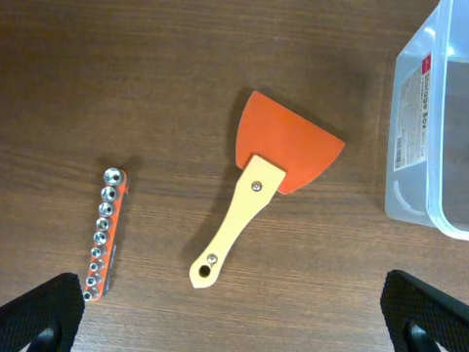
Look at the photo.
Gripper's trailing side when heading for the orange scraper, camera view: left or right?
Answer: left
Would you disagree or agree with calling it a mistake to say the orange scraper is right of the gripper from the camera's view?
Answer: disagree
